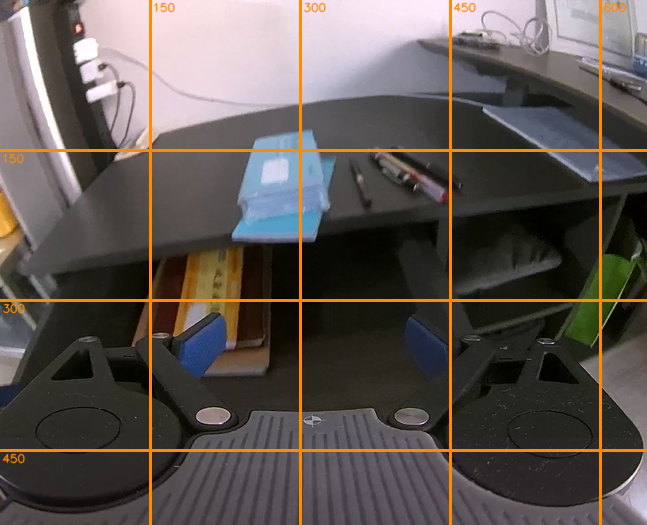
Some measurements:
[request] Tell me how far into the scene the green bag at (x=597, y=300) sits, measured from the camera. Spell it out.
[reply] Sixty centimetres.
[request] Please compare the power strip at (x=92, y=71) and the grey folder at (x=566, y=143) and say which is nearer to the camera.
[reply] The grey folder.
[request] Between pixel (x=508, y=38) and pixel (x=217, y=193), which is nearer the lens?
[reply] Pixel (x=217, y=193).
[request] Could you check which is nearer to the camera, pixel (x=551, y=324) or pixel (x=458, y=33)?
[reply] Pixel (x=458, y=33).
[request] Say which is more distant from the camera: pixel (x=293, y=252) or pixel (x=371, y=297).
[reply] Pixel (x=293, y=252).
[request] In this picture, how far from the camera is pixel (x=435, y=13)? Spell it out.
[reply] Fifty-two centimetres.
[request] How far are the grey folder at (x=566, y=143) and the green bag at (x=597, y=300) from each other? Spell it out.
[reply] Forty-four centimetres.
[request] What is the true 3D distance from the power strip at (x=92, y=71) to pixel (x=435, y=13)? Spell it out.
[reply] Seventy-three centimetres.
